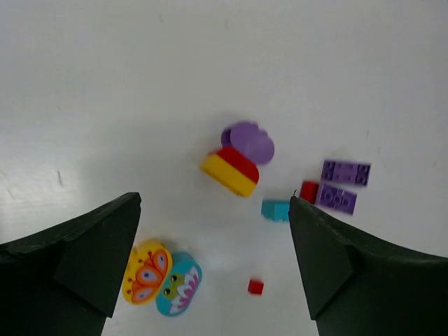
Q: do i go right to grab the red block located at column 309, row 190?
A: Yes.
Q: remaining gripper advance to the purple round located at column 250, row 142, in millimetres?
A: Estimated 154 mm.
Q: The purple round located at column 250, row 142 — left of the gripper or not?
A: No.
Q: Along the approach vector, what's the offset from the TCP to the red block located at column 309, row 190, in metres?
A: 0.138 m more.
